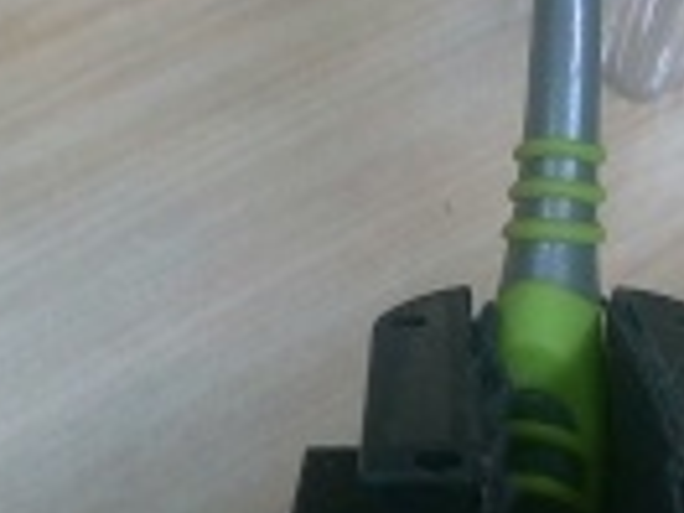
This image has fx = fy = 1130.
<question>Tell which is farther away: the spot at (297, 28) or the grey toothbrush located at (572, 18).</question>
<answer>spot at (297, 28)</answer>
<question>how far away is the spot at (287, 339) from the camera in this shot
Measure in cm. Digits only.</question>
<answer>19.4</answer>
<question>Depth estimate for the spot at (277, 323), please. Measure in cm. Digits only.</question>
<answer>19.6</answer>
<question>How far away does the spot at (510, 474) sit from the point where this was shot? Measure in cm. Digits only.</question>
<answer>9.8</answer>
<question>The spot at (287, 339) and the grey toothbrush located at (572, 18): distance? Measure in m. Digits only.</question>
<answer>0.101</answer>
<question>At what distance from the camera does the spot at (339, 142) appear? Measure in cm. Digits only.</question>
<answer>20.6</answer>
